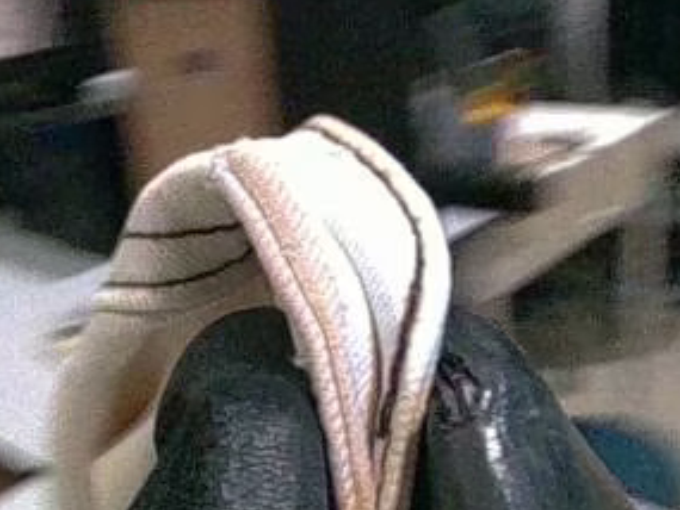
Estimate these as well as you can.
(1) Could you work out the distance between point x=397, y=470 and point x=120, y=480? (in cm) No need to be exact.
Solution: 5
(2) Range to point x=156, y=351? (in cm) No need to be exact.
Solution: 10
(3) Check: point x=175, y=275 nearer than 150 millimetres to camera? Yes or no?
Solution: yes
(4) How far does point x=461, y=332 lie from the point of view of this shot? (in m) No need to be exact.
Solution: 0.08
